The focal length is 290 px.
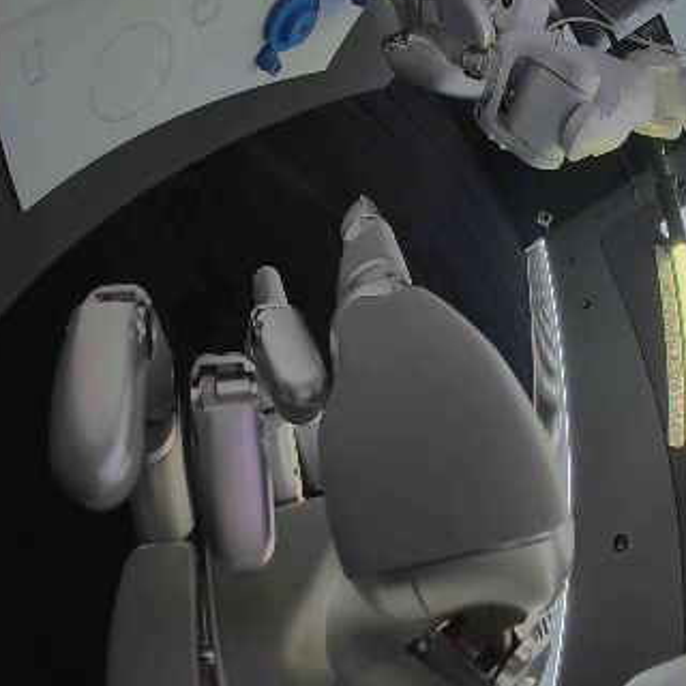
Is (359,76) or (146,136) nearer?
(146,136)

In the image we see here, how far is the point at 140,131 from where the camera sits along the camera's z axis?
17.5 centimetres

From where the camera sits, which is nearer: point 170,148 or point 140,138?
point 140,138

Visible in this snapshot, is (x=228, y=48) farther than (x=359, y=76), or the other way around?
(x=359, y=76)

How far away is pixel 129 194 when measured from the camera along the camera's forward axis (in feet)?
0.753

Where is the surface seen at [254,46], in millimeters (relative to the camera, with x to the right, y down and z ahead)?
(-84, -218, 204)

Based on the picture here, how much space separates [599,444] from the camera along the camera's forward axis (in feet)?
3.527

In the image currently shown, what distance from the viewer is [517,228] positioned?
2479mm

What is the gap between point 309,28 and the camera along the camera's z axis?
0.692 feet

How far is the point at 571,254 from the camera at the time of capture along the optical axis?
1947 millimetres

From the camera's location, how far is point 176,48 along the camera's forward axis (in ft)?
0.463

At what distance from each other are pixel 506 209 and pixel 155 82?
3013 millimetres

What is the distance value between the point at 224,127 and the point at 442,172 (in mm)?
1775

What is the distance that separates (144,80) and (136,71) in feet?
0.041

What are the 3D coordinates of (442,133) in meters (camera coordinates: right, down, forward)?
(0.778, -1.310, 1.949)

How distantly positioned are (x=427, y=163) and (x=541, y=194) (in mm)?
1500

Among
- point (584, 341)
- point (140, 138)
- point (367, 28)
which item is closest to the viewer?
point (140, 138)

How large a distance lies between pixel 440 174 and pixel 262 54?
5.745 feet

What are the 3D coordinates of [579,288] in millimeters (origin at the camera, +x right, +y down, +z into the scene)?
(1751, -305, 1691)

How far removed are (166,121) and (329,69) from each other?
0.954ft

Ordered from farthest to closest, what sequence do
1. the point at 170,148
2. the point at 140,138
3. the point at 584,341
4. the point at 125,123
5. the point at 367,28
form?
the point at 584,341 → the point at 367,28 → the point at 170,148 → the point at 140,138 → the point at 125,123

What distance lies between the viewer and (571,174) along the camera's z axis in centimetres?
195.5

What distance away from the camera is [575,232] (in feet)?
6.624
